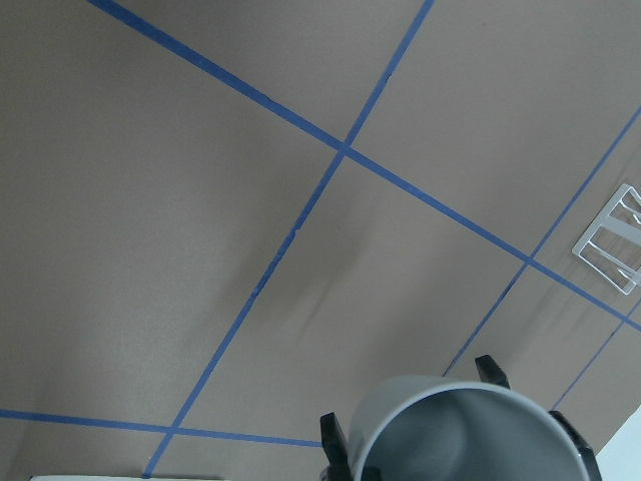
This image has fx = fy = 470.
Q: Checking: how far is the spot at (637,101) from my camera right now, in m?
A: around 0.652 metres
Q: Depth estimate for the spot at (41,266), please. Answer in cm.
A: around 41.3 centimetres
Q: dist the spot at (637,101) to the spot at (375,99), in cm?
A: around 43.0 centimetres
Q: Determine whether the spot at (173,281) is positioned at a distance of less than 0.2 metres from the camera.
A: no
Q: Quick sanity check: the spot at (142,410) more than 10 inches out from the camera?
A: yes
